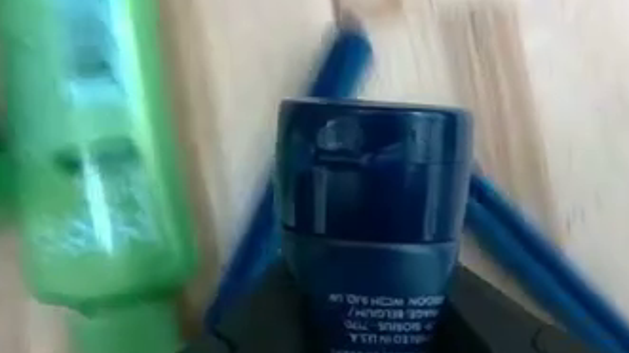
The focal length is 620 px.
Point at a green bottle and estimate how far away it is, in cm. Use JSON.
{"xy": [107, 224], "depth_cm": 12.4}
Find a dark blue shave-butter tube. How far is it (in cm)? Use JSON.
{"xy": [373, 171], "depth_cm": 7.9}
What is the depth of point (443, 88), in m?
0.147
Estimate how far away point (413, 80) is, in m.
0.148
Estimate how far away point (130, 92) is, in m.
0.128
